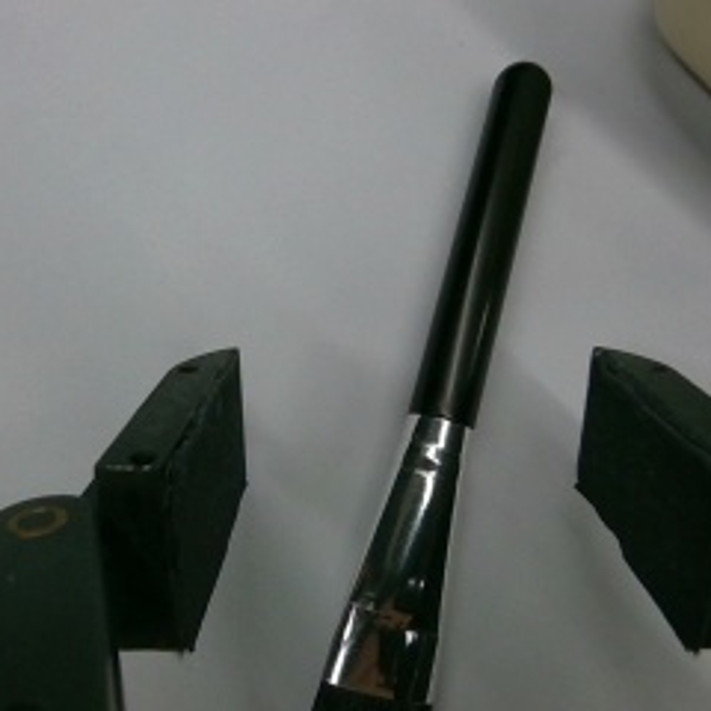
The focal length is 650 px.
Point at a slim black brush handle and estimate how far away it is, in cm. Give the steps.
Pixel: (454, 356)
Opposite edges: (456, 234), (513, 249)
Size in pixels = sqrt((513 - 456)^2 + (249 - 234)^2) = 59 px
Physical size ≈ 1.1 cm
Depth = focal length * physical size / size in pixels = 650 * 1.1 / 59 = 12.1 cm
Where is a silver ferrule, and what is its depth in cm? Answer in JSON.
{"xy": [380, 659], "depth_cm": 10.2}
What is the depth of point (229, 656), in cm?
10.9
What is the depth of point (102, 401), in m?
0.119
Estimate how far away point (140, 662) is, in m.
0.103
